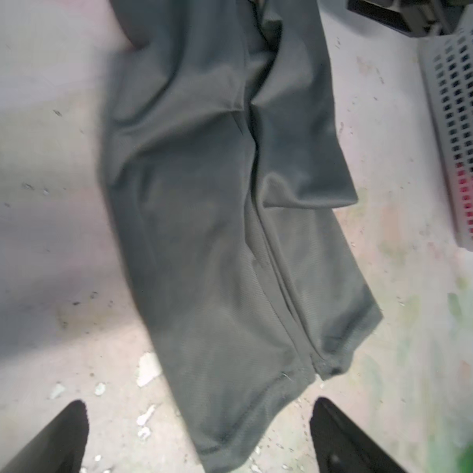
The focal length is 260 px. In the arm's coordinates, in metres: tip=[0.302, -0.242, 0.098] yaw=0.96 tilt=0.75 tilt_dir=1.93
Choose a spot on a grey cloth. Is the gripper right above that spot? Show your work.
Grey cloth: pixel (226, 178)
Where the gripper would land: (132, 359)
Error right in the image ≈ 0.067 m
Error up in the image ≈ 0.121 m
Image right, in the arm's axes = (cos(yaw), sin(yaw)) = (cos(0.96), sin(0.96)) = (0.574, 0.819)
Image up, in the arm's axes = (-sin(yaw), cos(yaw)) = (-0.819, 0.574)
Move = error right * image right + error up * image up = 0.067 * (0.574, 0.819) + 0.121 * (-0.819, 0.574) = (-0.061, 0.124) m
New position = tip + move = (0.302, -0.242) + (-0.061, 0.124) = (0.241, -0.118) m
Distance to move = sqrt((-0.061)^2 + 0.124^2) = 0.138 m
Lined up (within 0.02 m)? 0.138 >= 0.02, so no
